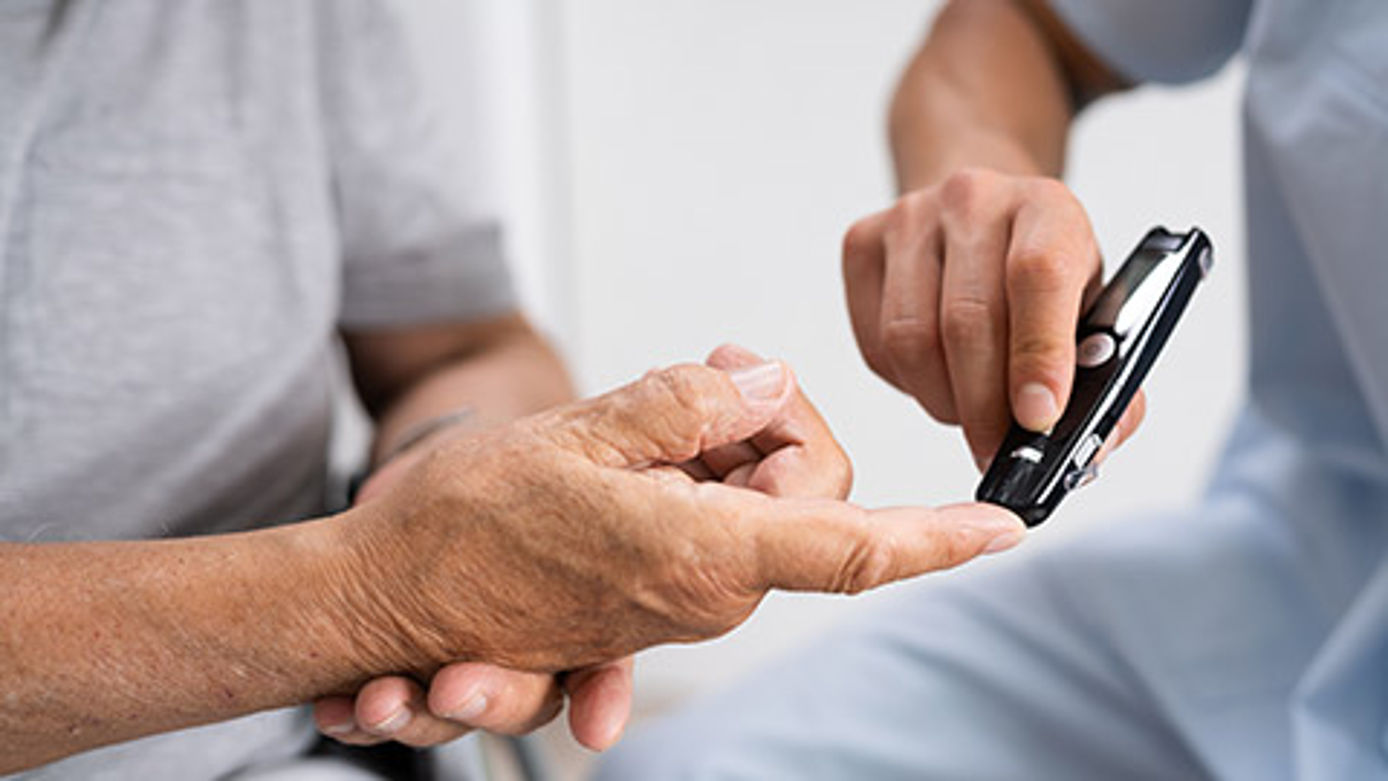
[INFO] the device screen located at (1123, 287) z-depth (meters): 0.535
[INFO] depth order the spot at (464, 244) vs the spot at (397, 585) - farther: spot at (464, 244)
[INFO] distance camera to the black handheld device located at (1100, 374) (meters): 0.521
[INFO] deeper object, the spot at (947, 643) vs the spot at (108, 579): spot at (947, 643)
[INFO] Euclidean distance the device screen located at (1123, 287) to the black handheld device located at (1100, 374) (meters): 0.029
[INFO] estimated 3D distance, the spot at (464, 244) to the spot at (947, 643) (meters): 0.232
